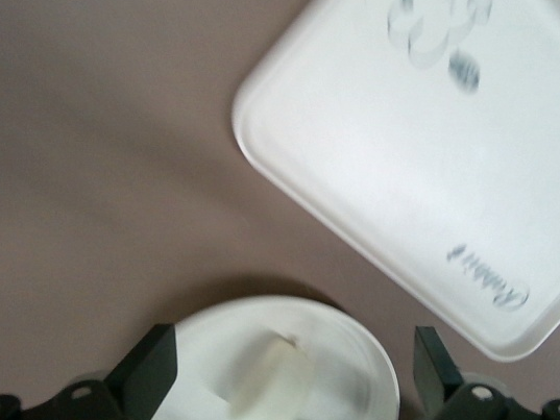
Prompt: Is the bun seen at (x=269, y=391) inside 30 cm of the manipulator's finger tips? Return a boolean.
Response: true

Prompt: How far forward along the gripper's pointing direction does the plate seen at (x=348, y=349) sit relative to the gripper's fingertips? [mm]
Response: Approximately 127 mm.

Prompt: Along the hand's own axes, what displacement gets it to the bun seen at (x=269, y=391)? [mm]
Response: The TCP reaches the bun seen at (x=269, y=391) after a tool-frame translation of 26 mm left, 86 mm down and 115 mm forward.

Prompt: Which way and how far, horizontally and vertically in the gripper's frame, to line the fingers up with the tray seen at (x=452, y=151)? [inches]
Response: Move the gripper 3.9 in right and 3.3 in up.

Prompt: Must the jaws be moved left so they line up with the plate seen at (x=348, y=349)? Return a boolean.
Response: false

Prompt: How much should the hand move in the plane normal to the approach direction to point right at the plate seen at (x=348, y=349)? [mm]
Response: Go 31 mm right and 61 mm down.

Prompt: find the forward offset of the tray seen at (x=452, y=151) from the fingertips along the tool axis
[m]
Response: Roughly 0.118 m.

